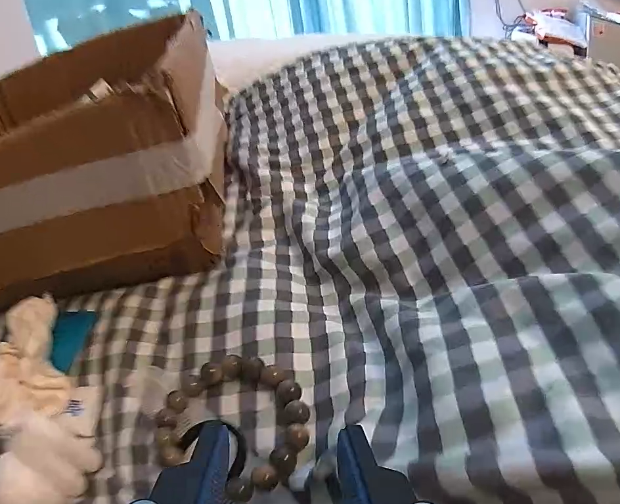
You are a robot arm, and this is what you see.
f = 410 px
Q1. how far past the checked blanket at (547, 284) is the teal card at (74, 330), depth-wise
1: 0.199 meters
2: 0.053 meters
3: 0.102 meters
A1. 3: 0.102 meters

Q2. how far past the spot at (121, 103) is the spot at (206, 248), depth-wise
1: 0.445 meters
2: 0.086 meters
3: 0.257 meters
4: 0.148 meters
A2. 2: 0.086 meters

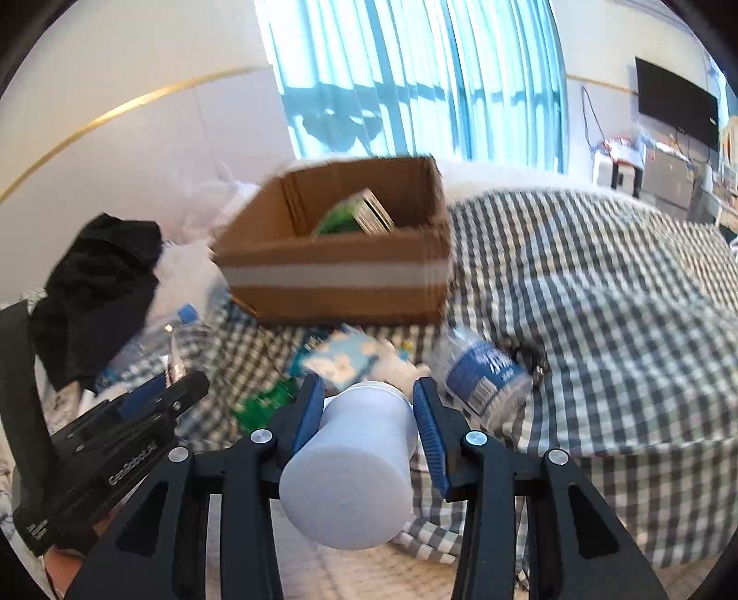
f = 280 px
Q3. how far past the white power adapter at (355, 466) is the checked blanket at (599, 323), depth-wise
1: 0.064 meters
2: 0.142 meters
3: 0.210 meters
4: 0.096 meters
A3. 2: 0.142 meters

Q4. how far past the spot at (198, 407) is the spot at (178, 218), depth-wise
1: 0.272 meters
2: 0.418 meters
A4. 2: 0.418 meters

